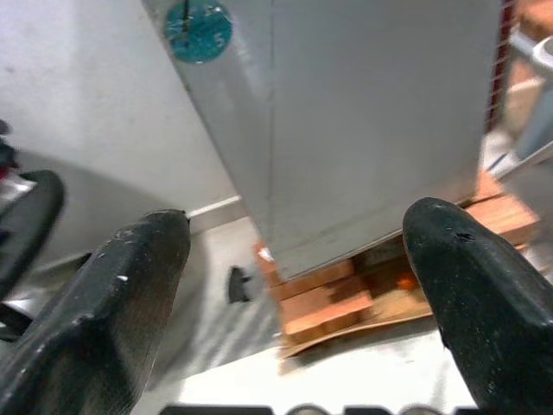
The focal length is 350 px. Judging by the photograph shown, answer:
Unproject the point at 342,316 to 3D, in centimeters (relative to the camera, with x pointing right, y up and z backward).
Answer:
(14.8, -25.6, -81.0)

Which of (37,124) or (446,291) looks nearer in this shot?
(446,291)

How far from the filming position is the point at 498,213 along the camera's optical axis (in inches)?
28.76

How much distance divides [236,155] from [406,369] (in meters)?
0.61

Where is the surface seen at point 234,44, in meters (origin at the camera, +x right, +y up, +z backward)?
(-0.051, 0.189, -0.410)

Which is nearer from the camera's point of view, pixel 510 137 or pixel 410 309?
pixel 410 309

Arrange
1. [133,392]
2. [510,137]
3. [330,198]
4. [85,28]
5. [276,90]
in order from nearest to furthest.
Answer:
[133,392] < [276,90] < [330,198] < [85,28] < [510,137]

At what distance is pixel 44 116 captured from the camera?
0.90m

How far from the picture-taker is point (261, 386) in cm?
81.9

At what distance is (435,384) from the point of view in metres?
0.73

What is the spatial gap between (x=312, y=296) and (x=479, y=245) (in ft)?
2.69

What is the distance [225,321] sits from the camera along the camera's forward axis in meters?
0.96

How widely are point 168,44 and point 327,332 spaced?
2.248ft

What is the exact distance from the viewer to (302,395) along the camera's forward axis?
780mm

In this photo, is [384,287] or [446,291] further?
[384,287]

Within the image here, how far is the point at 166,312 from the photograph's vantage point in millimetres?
86

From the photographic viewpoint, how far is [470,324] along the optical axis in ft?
0.23

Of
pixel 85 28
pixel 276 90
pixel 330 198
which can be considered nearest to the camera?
pixel 276 90

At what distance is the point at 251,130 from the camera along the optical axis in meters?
0.49

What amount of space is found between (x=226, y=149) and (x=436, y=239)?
43.8 cm

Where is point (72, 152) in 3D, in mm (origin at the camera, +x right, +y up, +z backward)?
(-570, 148, -966)

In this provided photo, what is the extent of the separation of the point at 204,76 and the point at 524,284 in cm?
42.4

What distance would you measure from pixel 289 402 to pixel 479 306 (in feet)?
2.70
